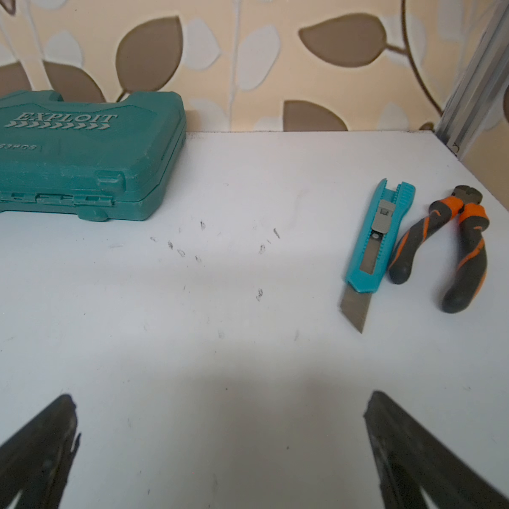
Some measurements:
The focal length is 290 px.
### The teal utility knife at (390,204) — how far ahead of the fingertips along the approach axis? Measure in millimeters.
~200mm.

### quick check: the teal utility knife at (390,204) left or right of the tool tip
Right.

